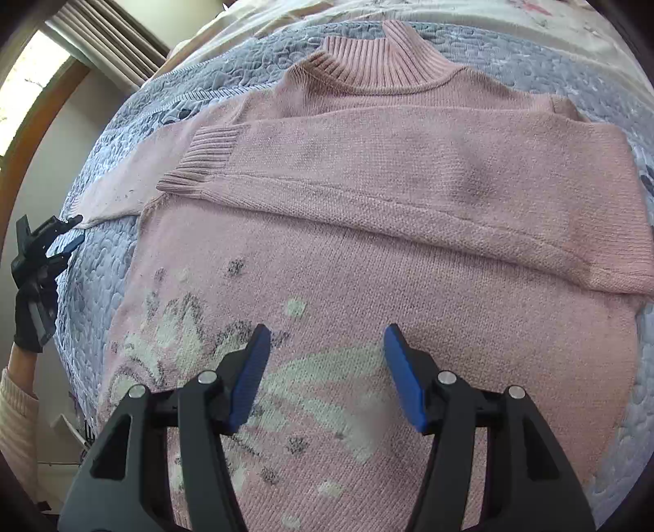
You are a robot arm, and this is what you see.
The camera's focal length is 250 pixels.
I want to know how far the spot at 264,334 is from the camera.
Roughly 11.2 centimetres from the viewpoint.
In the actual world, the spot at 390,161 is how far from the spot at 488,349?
About 13.3 centimetres.
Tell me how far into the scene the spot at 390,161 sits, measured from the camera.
It's roughly 15.8 centimetres from the lens.
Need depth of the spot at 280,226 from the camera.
I'd estimate 17.3 centimetres.
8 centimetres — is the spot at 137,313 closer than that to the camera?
no
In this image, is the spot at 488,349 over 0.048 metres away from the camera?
yes
